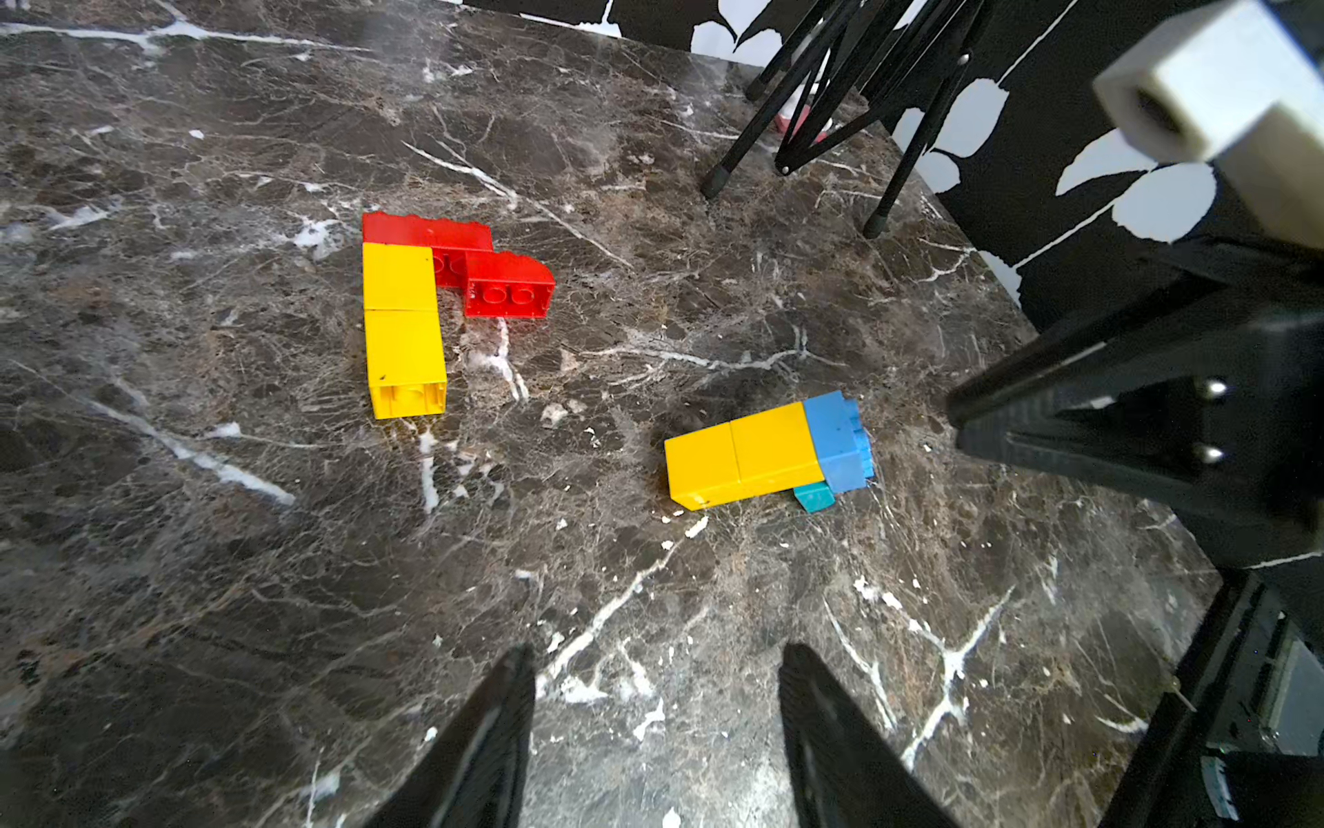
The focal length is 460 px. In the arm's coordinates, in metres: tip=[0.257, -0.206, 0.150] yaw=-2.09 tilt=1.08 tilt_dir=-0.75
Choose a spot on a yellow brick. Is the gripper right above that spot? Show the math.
Yellow brick: at (397, 268)
Spot straight below the gripper: (529, 691)
Gap right in the picture ≈ -0.095 m
Gap up in the picture ≈ 0.169 m
Picture right, in the arm's axes = (cos(yaw), sin(yaw)) = (cos(-2.09), sin(-2.09)) = (-0.496, -0.868)
Picture up, in the arm's axes = (-sin(yaw), cos(yaw)) = (0.868, -0.496)
Move = gap right × picture right + gap up × picture up = -0.095 × (-0.496, -0.868) + 0.169 × (0.868, -0.496) = (0.194, -0.001) m
Target = tip + move = (0.257, -0.206) + (0.194, -0.001) = (0.451, -0.207) m
Distance to move = √(0.194² + (-0.001)²) = 0.194 m
Lined up (within 0.02 m)? 0.194 ≥ 0.02, so no
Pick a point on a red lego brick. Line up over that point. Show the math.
Red lego brick: at (512, 283)
Spot straight below the gripper: (529, 691)
Gap right in the picture ≈ -0.040 m
Gap up in the picture ≈ 0.182 m
Picture right, in the arm's axes = (cos(yaw), sin(yaw)) = (cos(-2.09), sin(-2.09)) = (-0.496, -0.868)
Picture up, in the arm's axes = (-sin(yaw), cos(yaw)) = (0.868, -0.496)
Move = gap right × picture right + gap up × picture up = -0.040 × (-0.496, -0.868) + 0.182 × (0.868, -0.496) = (0.178, -0.056) m
Target = tip + move = (0.257, -0.206) + (0.178, -0.056) = (0.435, -0.262) m
Distance to move = √(0.178² + (-0.056)²) = 0.187 m
Already lined up (within 0.02 m)? 0.187 ≥ 0.02, so no
